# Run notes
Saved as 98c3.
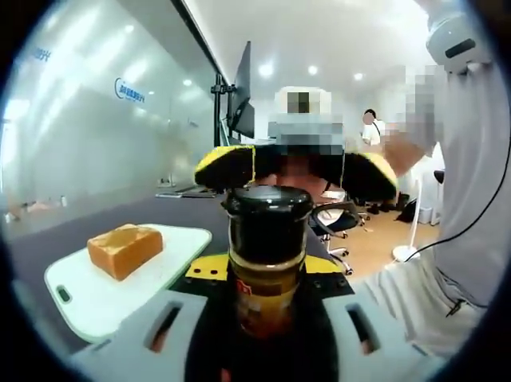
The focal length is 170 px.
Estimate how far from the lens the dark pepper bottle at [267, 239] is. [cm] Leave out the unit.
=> 6.6
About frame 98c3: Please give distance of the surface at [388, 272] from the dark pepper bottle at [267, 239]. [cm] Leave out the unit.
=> 40.3
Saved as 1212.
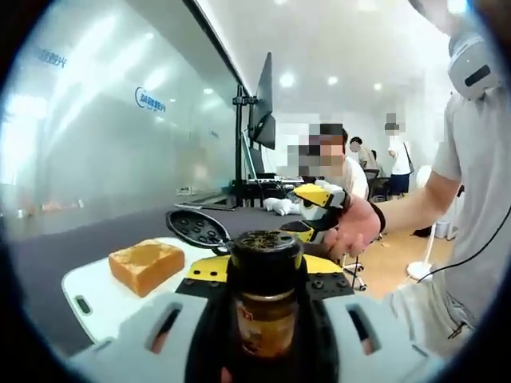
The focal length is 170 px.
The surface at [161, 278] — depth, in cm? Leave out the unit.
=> 17.0
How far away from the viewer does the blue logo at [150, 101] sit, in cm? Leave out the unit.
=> 64.4
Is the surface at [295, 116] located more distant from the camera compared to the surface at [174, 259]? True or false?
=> true
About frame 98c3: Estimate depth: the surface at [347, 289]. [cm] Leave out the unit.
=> 6.3
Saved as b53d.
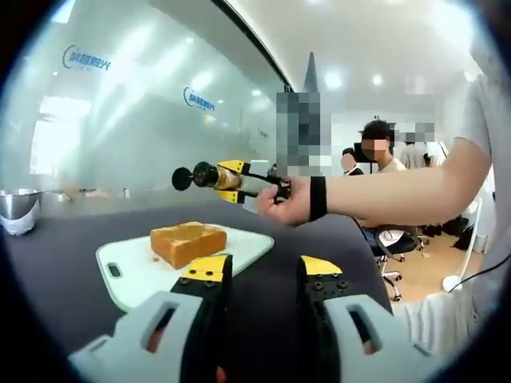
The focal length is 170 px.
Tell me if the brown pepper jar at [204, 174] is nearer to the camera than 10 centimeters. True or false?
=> false
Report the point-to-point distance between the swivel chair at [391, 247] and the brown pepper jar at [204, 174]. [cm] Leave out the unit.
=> 111.8
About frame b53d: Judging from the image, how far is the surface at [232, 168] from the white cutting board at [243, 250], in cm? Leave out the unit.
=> 14.8
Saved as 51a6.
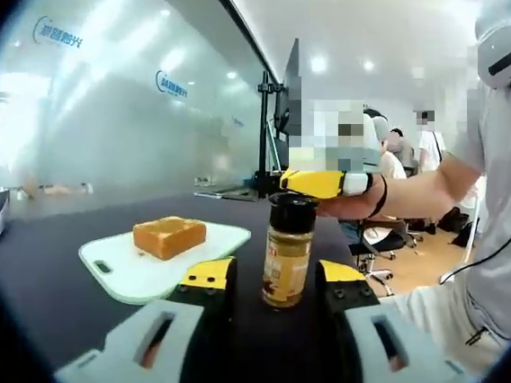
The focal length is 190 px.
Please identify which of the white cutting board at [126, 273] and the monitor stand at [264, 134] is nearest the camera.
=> white cutting board
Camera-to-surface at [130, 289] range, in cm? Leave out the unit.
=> 14.5
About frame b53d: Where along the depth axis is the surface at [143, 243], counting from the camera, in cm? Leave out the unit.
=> 23.4
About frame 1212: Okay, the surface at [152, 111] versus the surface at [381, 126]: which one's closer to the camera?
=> surface at [152, 111]
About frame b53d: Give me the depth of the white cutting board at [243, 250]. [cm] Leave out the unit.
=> 26.0
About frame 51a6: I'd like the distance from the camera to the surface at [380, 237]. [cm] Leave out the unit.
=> 93.0
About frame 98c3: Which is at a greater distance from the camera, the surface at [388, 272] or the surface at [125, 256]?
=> surface at [388, 272]
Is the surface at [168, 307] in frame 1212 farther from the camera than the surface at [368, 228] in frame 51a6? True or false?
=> false
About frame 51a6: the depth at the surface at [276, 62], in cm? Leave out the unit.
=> 206.7
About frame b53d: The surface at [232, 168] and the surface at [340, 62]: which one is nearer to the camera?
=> surface at [232, 168]
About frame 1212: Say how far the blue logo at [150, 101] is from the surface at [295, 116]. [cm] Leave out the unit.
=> 270.7
